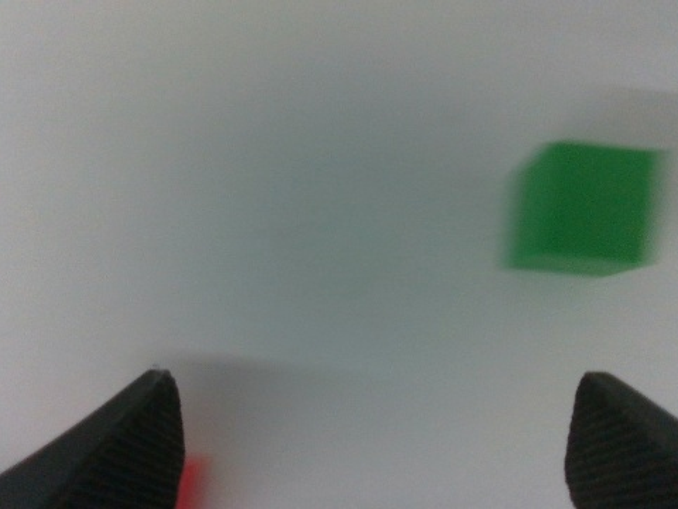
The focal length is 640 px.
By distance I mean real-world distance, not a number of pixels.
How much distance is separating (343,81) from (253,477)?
0.200 meters

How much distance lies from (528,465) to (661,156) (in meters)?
0.169

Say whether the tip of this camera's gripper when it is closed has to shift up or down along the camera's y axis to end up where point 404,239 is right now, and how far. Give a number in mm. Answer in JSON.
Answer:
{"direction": "up", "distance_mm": 39}

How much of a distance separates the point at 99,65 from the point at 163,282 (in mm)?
115

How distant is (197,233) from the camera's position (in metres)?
0.318

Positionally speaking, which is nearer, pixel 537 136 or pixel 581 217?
pixel 581 217

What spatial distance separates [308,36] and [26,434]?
0.240m

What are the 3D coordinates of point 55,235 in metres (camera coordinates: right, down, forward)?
(-0.140, -0.009, 0.317)

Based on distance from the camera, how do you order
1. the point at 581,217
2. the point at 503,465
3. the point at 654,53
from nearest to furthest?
1. the point at 581,217
2. the point at 503,465
3. the point at 654,53

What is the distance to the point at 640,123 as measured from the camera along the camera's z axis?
0.328 meters

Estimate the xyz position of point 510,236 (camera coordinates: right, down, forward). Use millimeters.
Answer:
(86, -9, 320)

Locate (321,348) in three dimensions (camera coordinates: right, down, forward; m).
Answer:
(-0.009, 0.046, 0.314)

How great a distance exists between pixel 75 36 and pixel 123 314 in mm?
144

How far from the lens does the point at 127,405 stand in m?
0.100

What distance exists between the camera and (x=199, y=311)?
0.315m

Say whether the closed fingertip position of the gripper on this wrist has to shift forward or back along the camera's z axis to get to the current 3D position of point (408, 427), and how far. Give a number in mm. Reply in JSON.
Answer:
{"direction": "forward", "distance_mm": 192}

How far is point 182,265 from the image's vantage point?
1.038ft

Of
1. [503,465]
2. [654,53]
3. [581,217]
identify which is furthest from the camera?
[654,53]

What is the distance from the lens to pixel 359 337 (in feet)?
1.032

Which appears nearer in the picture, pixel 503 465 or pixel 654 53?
pixel 503 465

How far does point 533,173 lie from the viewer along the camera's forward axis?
0.979ft

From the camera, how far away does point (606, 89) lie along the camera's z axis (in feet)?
1.078

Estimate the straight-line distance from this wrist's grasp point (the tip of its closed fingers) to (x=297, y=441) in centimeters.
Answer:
20.1

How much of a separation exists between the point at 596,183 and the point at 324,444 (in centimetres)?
17.2

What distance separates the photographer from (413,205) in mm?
321

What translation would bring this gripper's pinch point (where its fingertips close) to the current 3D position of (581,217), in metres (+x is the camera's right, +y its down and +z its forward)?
(0.094, -0.047, 0.148)

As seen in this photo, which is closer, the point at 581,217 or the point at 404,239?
the point at 581,217
